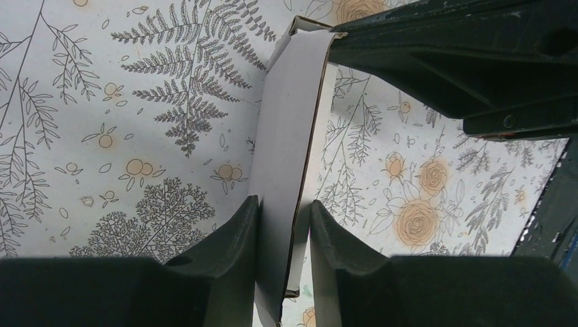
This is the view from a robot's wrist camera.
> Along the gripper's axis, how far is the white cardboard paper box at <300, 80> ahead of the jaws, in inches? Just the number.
1.4
